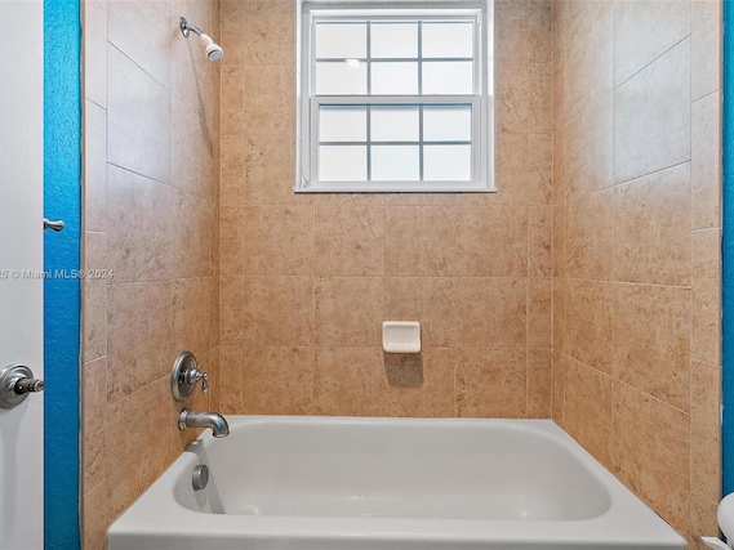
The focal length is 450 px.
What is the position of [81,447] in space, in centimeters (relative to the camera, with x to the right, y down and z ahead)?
(-67, 40, 105)

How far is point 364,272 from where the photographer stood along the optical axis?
2025 mm

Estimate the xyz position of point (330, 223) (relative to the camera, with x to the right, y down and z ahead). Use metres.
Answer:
(-0.16, -0.23, 2.02)

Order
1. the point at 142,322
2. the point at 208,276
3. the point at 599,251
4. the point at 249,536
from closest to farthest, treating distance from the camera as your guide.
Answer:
the point at 249,536 → the point at 142,322 → the point at 599,251 → the point at 208,276

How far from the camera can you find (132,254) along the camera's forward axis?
1.29 m

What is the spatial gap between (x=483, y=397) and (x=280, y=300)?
3.30ft

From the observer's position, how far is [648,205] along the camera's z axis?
132 centimetres

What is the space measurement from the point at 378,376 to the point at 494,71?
4.78 ft

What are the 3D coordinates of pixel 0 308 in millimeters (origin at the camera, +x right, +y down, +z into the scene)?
(-566, 52, 694)

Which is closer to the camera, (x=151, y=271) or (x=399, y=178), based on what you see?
(x=151, y=271)

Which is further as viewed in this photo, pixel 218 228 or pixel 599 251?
pixel 218 228

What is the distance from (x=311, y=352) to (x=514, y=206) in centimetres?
111

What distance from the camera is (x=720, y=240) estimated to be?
1.03 m

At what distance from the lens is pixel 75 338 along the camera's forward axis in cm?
103

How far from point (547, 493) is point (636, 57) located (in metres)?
1.59

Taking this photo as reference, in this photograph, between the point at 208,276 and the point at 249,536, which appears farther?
the point at 208,276

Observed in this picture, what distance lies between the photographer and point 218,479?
179cm

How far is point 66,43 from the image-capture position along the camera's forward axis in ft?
3.27

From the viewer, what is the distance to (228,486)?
183 centimetres

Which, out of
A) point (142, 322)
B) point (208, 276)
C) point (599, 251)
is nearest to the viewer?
point (142, 322)

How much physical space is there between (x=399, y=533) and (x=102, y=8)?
151cm

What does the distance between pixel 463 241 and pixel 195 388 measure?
128 centimetres

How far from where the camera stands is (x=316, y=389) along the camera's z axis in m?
2.05
